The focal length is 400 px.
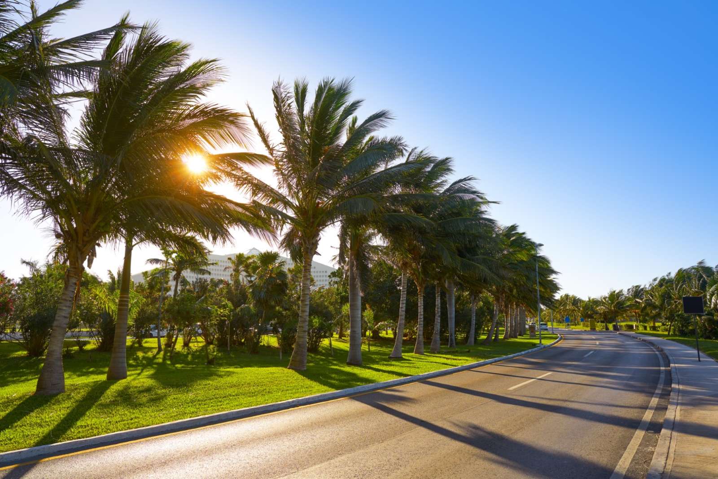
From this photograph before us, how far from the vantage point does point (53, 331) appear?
1041cm

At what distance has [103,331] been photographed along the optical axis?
27.2m

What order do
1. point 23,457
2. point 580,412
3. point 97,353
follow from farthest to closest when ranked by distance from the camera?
1. point 97,353
2. point 580,412
3. point 23,457

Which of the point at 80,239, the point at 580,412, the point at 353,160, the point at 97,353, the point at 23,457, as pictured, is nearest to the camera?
the point at 23,457

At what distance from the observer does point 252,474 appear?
5336 millimetres

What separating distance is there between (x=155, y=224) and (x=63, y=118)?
11.1 ft

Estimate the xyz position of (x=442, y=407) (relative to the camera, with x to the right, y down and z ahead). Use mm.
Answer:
(1995, 4022, 9594)

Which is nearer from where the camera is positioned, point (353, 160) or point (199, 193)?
point (199, 193)

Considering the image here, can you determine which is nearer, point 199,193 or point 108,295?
point 199,193

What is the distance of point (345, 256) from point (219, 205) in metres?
9.73

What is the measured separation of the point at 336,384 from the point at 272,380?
7.38 feet

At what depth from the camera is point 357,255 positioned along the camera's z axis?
66.3 feet

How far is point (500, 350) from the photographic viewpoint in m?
29.8

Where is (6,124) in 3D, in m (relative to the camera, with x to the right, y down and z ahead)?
(-7.97, -2.61, 9.05)

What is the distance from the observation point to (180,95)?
35.3 ft

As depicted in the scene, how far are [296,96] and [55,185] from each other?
9.11 m

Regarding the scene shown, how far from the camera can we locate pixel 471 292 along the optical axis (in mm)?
35031

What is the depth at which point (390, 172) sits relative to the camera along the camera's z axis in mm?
16297

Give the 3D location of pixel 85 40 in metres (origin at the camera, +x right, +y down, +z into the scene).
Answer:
(-6.06, -4.41, 8.89)

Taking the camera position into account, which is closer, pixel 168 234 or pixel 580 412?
pixel 580 412

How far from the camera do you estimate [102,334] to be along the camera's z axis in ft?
90.1

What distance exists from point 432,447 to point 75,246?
10.5 m

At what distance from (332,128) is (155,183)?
7.73m
